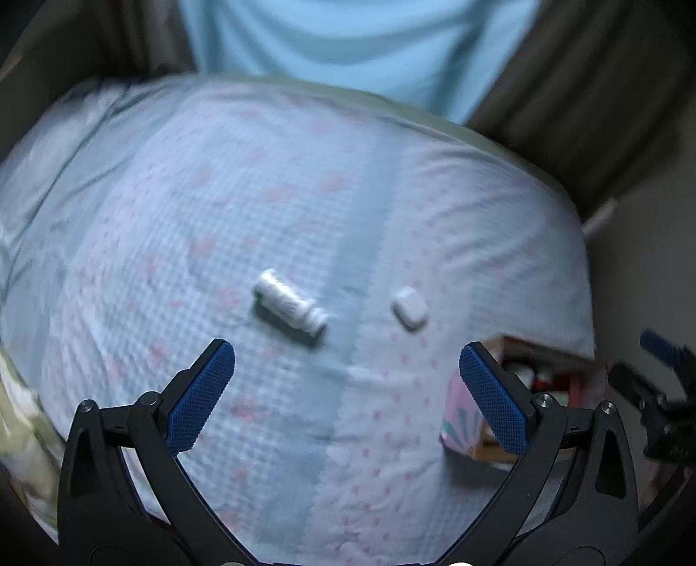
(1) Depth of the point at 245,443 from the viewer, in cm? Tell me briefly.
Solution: I'd estimate 29.9cm.
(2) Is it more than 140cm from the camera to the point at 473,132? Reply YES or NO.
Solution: NO
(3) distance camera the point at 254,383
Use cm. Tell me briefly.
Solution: Maybe 33.8cm.
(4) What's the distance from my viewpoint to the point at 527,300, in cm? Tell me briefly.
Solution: The camera is 45.9cm from the point at 527,300.
